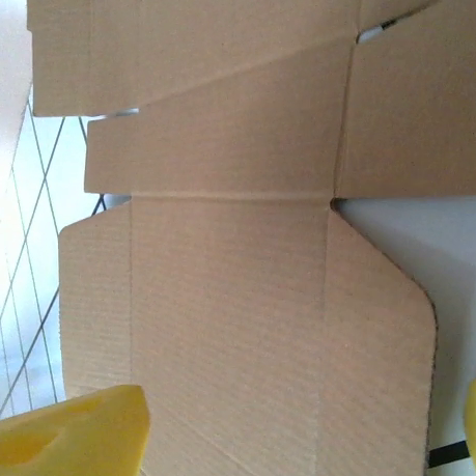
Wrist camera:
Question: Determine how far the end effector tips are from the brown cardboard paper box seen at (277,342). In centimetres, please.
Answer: The fingertips are 5.6 centimetres from the brown cardboard paper box seen at (277,342).

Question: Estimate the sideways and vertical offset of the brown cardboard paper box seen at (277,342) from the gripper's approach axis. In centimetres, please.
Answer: The in-plane displacement from the gripper axis to the brown cardboard paper box seen at (277,342) amounts to 0.8 centimetres left and 2.3 centimetres down.

